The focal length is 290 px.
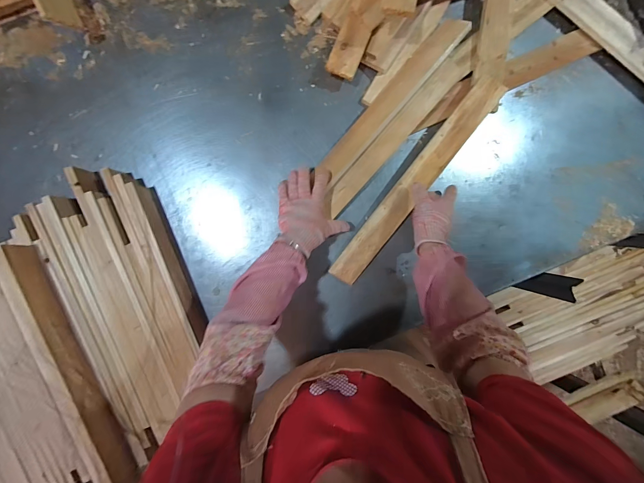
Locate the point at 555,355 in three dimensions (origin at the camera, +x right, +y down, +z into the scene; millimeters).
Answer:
(685, 335, 839)

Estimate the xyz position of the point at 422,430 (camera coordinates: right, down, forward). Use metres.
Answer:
(0.084, 0.158, 0.239)

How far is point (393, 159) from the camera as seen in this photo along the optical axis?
629 mm

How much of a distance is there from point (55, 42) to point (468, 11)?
2.749 feet

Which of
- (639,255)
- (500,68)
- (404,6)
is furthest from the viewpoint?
(639,255)

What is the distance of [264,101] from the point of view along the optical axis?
605mm

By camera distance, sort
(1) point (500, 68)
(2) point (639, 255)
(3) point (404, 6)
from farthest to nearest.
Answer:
(2) point (639, 255) → (1) point (500, 68) → (3) point (404, 6)

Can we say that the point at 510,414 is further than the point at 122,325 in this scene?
No

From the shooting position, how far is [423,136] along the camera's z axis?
2.065 ft

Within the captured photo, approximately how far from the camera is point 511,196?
0.642 meters

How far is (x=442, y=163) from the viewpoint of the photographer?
1.957 ft

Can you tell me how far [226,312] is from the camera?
1.350 ft

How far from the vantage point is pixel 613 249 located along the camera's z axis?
0.765 m

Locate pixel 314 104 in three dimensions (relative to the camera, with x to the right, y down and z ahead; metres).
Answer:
(-0.017, -0.297, 0.617)

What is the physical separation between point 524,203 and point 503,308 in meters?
0.293

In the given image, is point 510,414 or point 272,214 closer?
point 510,414

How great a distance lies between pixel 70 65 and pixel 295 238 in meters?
0.559

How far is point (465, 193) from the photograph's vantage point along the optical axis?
0.642 meters

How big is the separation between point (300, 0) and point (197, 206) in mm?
472

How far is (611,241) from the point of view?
25.61 inches

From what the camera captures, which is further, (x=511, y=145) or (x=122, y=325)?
(x=511, y=145)

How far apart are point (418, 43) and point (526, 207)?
0.429 m

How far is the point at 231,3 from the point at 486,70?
1.753 ft
